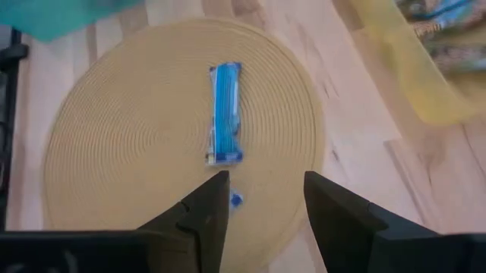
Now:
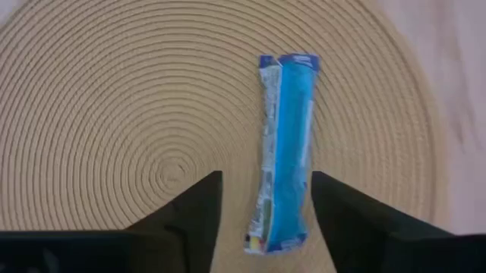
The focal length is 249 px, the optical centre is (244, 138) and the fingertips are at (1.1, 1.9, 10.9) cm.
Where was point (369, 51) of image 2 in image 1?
[269, 57]
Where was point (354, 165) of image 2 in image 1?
[266, 112]
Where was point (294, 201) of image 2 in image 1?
[229, 130]
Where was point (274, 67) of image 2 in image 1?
[215, 68]
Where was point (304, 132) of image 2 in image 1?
[233, 97]
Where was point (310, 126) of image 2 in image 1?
[238, 94]
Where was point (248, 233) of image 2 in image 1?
[207, 152]
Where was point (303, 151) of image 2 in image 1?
[234, 107]
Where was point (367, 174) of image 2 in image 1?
[273, 115]
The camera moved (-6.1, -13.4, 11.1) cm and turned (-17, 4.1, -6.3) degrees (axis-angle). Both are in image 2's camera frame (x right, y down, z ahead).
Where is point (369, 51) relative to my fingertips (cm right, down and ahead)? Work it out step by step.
Match in image 1: (269, 57)
Lens distortion: small
Corrected for the turn = (269, 57) rotated by (17, -4.1, 6.3) degrees = (268, -32)
Disparity in x = 268 - 369 = -101 px
Pixels from centre = 268 - 244 = 24 px
Depth = (focal length × move right - pixels from centre × move ahead) / disparity = (249 × (-6.1) - 24 × 11.1) / (-101) = (-1518.9 - 266.4) / (-101) = -1785.3 / (-101) = 17.7 cm
Right of the camera = (x - centre x) × depth / focal length = (369 - 244) × 17.7 / 249 = 8.9 cm
Down from the camera = (y - centre y) × depth / focal length = (51 - 138) × 17.7 / 249 = -6.2 cm
From the fingertips = (right, down, depth) - fingertips = (8.9, -6.2, 17.7) - (1.1, 1.9, 10.9) = (7.8, -8.1, 6.8) cm
Between the fingers? no
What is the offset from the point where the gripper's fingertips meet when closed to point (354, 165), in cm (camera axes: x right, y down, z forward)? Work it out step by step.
Match in image 1: (266, 112)
Lens distortion: small
Corrected for the turn = (266, 112) rotated by (17, -4.1, 6.3) degrees = (256, 35)
Disparity in y = 35 - 165 = -130 px
Pixels from centre = 35 - 138 = -103 px
Depth = (focal length × move down - pixels from centre × move ahead) / disparity = (249 × (-13.4) - (-103) × 11.1) / (-130) = (-3336.6 - (-1143.3)) / (-130) = -2193.3 / (-130) = 16.9 cm
Right of the camera = (x - centre x) × depth / focal length = (354 - 244) × 16.9 / 249 = 7.5 cm
Down from the camera = (y - centre y) × depth / focal length = (165 - 138) × 16.9 / 249 = 1.8 cm
From the fingertips = (right, down, depth) - fingertips = (7.5, 1.8, 16.9) - (1.1, 1.9, 10.9) = (6.4, -0.1, 6.0) cm
Between the fingers? no
